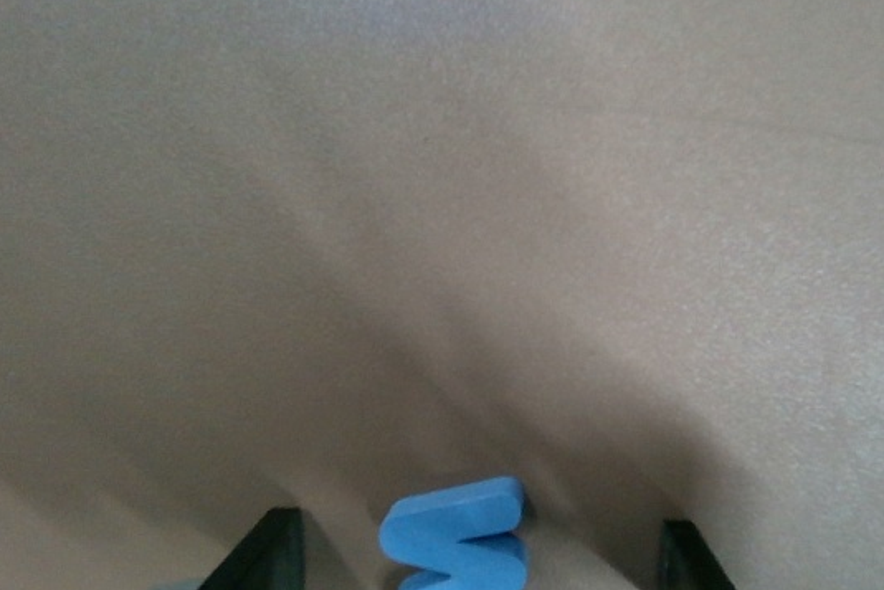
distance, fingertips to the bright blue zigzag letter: 3.1 cm
